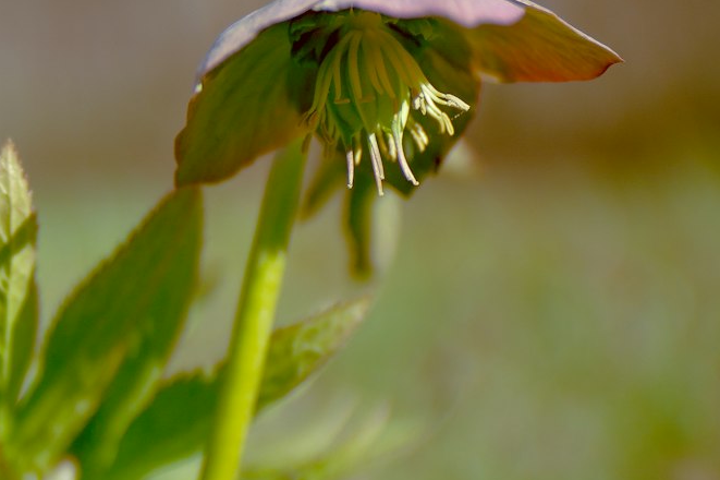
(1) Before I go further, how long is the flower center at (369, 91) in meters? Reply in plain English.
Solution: 0.023 metres, roughly.
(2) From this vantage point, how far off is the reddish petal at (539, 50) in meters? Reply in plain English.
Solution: Approximately 0.202 metres.
